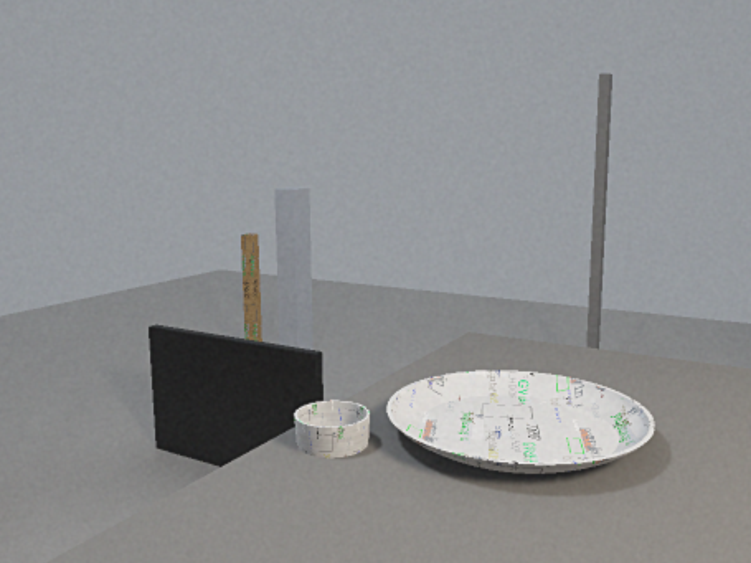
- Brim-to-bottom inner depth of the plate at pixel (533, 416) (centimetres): 2
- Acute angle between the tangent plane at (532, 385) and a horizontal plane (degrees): 35
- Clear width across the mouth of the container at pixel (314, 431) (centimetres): 6
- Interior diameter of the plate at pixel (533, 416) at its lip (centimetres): 22
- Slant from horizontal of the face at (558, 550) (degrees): 0
